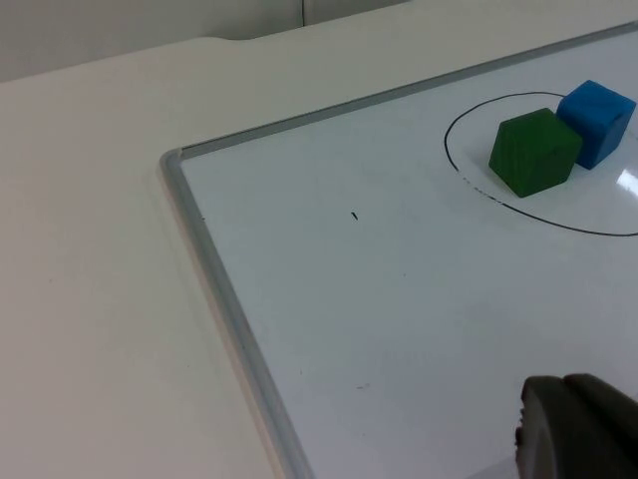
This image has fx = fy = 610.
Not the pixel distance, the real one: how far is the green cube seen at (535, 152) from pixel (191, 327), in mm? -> Approximately 306 mm.
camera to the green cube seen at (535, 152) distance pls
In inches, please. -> Approximately 19.7 in.
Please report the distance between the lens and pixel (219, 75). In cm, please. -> Approximately 67.7 cm.
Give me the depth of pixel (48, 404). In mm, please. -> Approximately 411 mm.
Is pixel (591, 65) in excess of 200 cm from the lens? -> No.
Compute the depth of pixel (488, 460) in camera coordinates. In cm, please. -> Approximately 38.2 cm.
